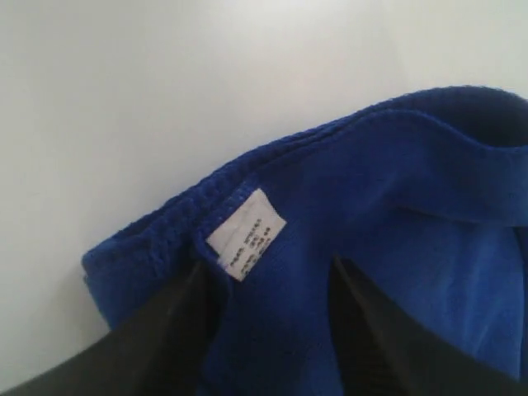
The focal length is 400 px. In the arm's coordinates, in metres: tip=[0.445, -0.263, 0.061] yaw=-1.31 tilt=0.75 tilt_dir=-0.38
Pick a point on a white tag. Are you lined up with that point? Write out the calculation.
White tag: at (247, 234)
Where the gripper would land if it went straight down: (244, 286)
Error right in the image ~ -0.003 m
Error up in the image ~ 0.017 m
Image right, in the arm's axes = (cos(yaw), sin(yaw)) = (cos(-1.31), sin(-1.31)) = (0.258, -0.966)
Image up, in the arm's axes = (-sin(yaw), cos(yaw)) = (0.966, 0.258)
Move = error right * image right + error up * image up = -0.003 * (0.258, -0.966) + 0.017 * (0.966, 0.258) = (0.016, 0.007) m
Goal = tip + move = (0.445, -0.263) + (0.016, 0.007) = (0.461, -0.256) m
Distance to move = sqrt(0.016**2 + 0.007**2) = 0.017 m
Lined up (within 0.02 m)? 0.017 < 0.02, so yes
